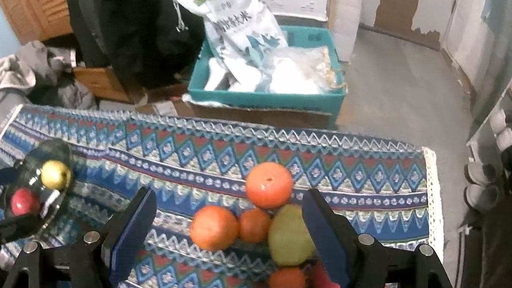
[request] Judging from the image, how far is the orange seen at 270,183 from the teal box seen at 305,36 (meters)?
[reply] approx 0.493 meters
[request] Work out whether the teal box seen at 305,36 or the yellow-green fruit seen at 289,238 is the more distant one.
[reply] It's the teal box.
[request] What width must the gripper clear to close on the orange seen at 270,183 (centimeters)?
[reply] That'd be about 6.4 centimeters.
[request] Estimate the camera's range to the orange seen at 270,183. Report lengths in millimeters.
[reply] It's about 294 millimeters away.
